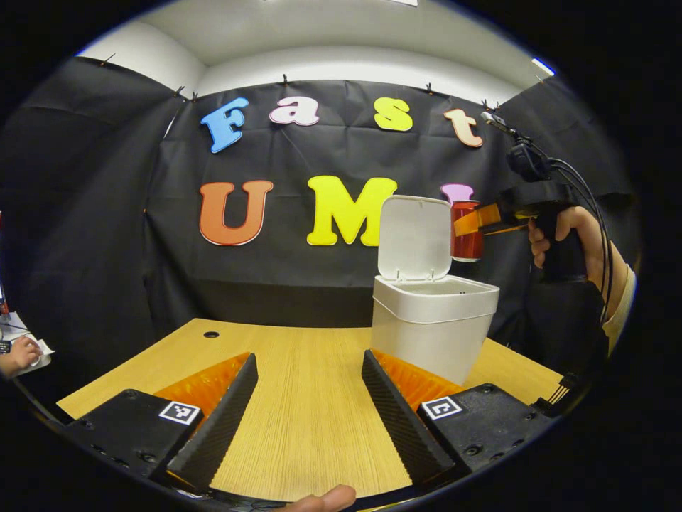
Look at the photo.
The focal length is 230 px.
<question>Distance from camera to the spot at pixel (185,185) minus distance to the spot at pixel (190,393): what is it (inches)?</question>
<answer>My estimate is 25.1 inches.</answer>
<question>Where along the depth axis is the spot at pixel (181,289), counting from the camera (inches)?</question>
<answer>Approximately 27.7 inches.</answer>
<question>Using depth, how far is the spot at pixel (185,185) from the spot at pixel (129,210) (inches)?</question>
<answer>That's roughly 10.4 inches.</answer>
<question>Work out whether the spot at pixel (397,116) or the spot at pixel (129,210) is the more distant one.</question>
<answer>The spot at pixel (397,116), it's more distant.</answer>
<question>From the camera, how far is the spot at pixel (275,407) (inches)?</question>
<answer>Looks like 12.3 inches.</answer>
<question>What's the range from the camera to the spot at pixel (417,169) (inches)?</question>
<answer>35.7 inches from the camera.</answer>
